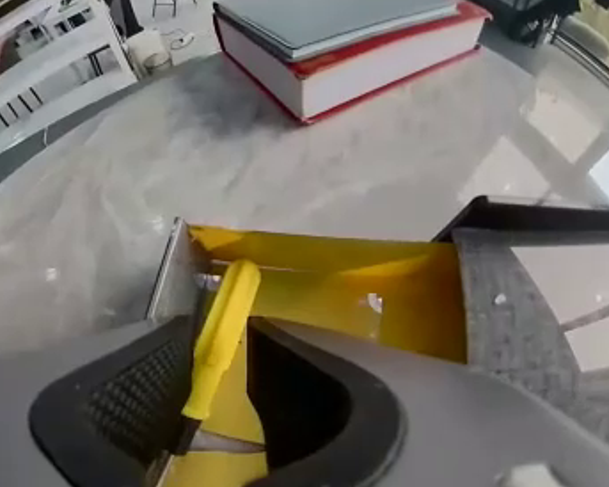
Prompt: Find the depth of point x=251, y=207. Reply in plain English.
Response: Measured from the camera, point x=251, y=207 is 17.6 cm away.

Prompt: Relative to the camera, is point x=178, y=194 farther off than point x=116, y=299? True or false?
Response: true

Prompt: What's the 3D distance point x=116, y=299 to point x=336, y=36? Reply in plain English.
Response: In the real scene, point x=116, y=299 and point x=336, y=36 are separated by 24.0 cm, point to point.

